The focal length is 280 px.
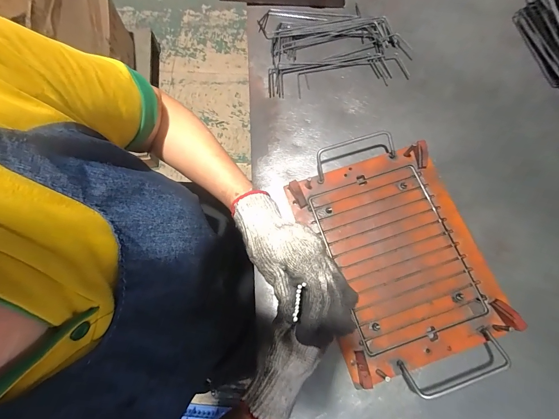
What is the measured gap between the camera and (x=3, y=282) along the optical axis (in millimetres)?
144

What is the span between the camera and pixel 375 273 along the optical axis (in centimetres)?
41.1

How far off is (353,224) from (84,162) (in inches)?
13.86

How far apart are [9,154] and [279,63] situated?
0.477 meters

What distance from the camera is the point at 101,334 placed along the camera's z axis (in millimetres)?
192

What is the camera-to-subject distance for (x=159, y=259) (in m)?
0.242

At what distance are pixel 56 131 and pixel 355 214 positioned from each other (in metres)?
0.376

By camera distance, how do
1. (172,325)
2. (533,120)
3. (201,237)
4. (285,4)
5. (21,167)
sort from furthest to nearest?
(285,4), (533,120), (201,237), (172,325), (21,167)

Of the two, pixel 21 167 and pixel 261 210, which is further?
pixel 261 210

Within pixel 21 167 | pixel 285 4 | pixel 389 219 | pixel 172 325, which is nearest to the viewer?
pixel 21 167

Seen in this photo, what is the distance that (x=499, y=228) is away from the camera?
44.1 cm

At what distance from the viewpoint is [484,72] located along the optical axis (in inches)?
20.75

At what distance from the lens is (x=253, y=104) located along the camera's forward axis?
1.721 feet

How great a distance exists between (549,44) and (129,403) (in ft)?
2.724

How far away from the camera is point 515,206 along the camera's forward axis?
0.457 metres

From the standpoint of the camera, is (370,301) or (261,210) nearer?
(261,210)

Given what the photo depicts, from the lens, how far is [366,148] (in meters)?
0.485

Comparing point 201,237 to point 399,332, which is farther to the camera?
point 399,332

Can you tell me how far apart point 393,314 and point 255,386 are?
0.216 meters

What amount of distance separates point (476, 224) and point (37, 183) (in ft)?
1.760

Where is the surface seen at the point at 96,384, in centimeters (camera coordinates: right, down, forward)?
(-12.1, 11.5, 18.2)

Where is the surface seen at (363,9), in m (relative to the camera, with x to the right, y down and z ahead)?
(0.181, -0.429, 0.591)

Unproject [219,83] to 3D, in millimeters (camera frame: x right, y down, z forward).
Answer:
(-307, -642, 1400)
